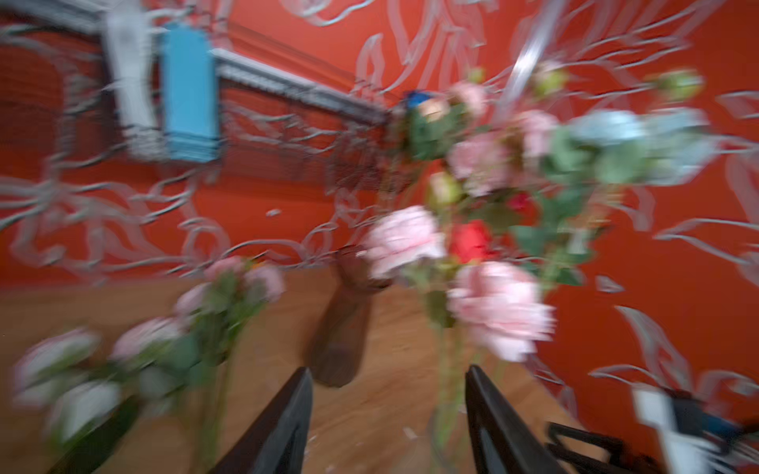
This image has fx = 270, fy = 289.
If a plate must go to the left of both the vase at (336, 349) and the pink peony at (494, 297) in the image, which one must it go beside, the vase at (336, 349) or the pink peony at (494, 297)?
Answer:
the vase
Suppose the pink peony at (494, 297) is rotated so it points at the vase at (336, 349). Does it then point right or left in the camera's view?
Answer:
left
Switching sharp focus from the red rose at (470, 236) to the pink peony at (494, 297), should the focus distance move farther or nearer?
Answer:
nearer
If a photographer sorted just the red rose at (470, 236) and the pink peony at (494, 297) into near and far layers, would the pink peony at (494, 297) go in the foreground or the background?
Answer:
the foreground
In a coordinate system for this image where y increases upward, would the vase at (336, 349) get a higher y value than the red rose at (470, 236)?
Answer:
no
